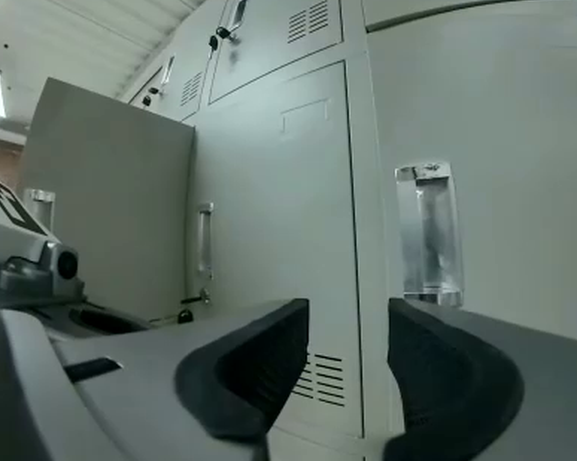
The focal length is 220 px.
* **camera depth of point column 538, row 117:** 9.1 centimeters
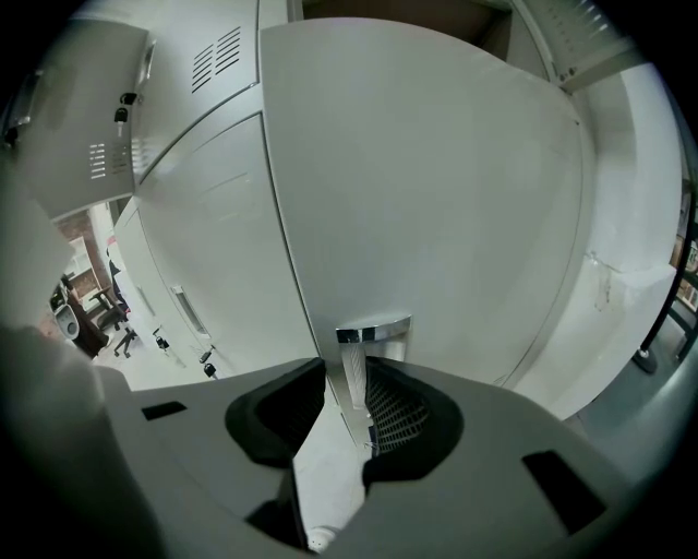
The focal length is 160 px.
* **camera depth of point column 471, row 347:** 15.5 centimeters
